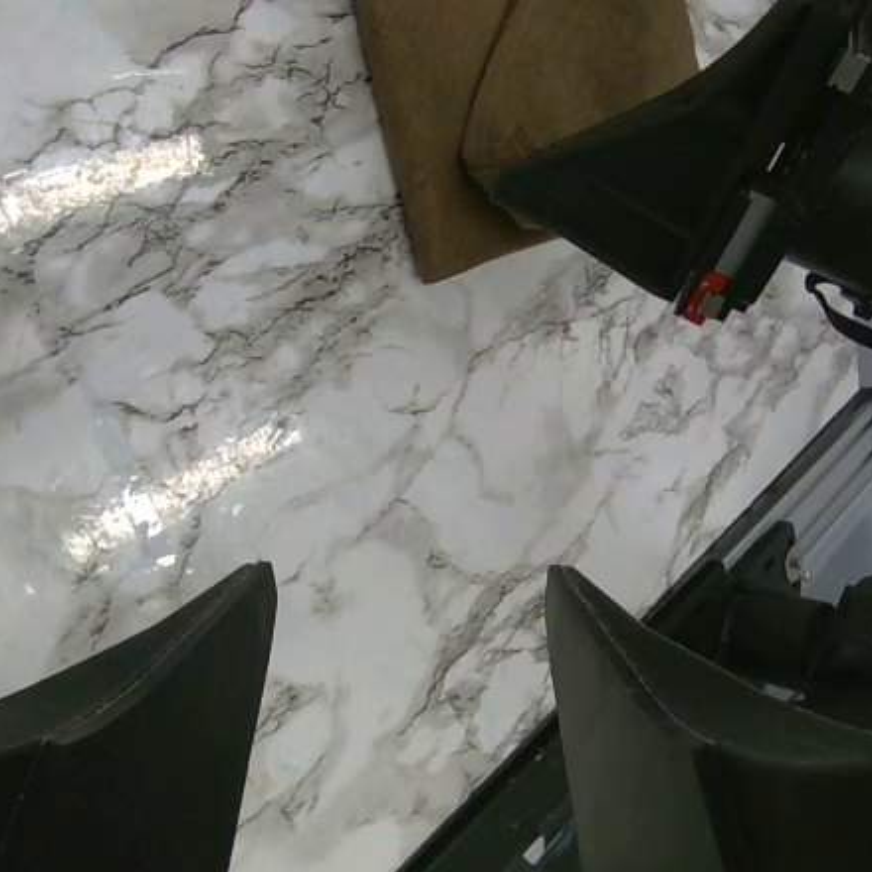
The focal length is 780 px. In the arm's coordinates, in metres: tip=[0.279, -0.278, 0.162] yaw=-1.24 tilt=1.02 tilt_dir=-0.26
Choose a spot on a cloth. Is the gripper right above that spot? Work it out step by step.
Cloth: at (482, 80)
Where the gripper would land: (125, 513)
Offset right in the picture ≈ 0.147 m
Offset up in the picture ≈ 0.172 m
Picture right, in the arm's axes = (cos(yaw), sin(yaw)) = (cos(-1.24), sin(-1.24)) = (0.325, -0.946)
Picture up, in the arm's axes = (-sin(yaw), cos(yaw)) = (0.946, 0.325)
Move = offset right × picture right + offset up × picture up = 0.147 × (0.325, -0.946) + 0.172 × (0.946, 0.325) = (0.210, -0.083) m
Goal = tip + move = (0.279, -0.278) + (0.210, -0.083) = (0.489, -0.361) m
Distance to move = √(0.210² + (-0.083)²) = 0.226 m
Lined up (within 0.02 m)? 0.226 ≥ 0.02, so no
